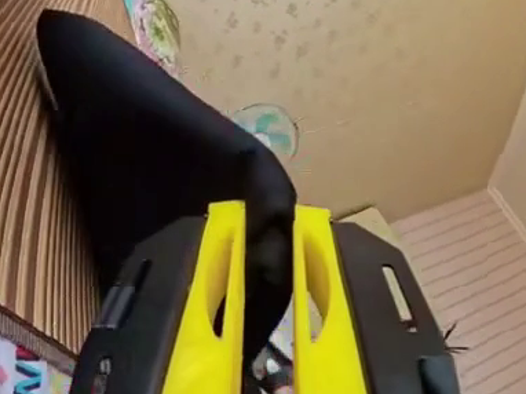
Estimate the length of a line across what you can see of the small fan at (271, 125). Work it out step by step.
True size ≈ 37.0 cm
Opposite edges: (247, 106), (296, 145)
Size in pixels = sqrt((296 - 247)^2 + (145 - 106)^2) = 63 px
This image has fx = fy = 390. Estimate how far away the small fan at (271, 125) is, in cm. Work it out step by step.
Depth = focal length * true size / size in pixels = 390 * 37.0 / 63 = 229.0 cm
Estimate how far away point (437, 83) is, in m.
2.77
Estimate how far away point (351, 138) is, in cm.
298.4
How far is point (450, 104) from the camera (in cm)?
297.3
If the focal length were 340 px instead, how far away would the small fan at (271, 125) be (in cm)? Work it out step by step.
Depth = focal length * true size / size in pixels = 340 * 37.0 / 63 = 199.7 cm
